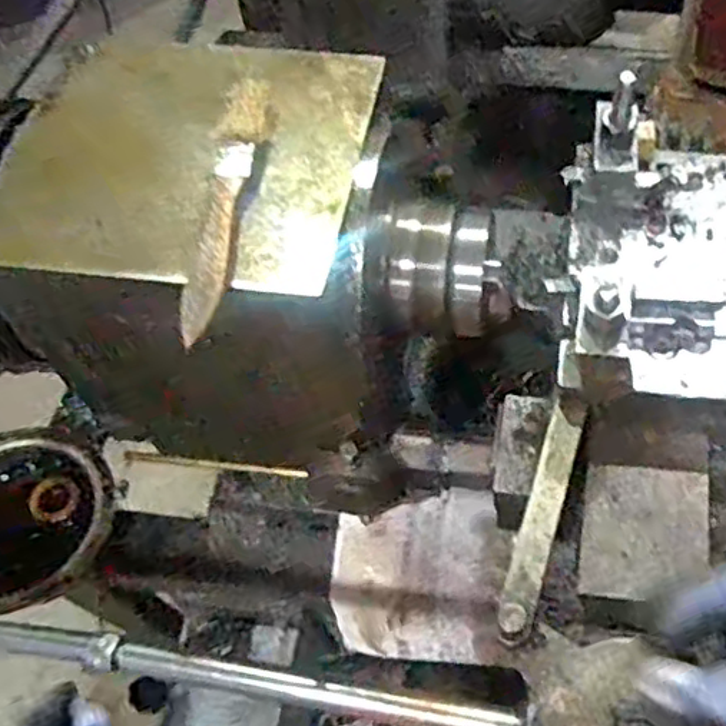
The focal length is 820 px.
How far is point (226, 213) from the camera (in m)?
0.370
